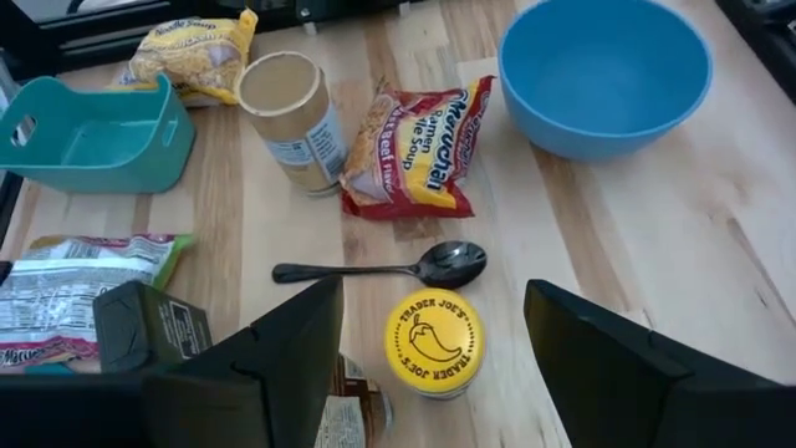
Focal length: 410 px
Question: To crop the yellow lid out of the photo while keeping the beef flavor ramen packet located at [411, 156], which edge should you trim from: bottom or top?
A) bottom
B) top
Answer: A) bottom

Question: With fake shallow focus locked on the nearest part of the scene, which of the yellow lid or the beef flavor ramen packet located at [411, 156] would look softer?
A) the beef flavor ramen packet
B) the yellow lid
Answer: A) the beef flavor ramen packet

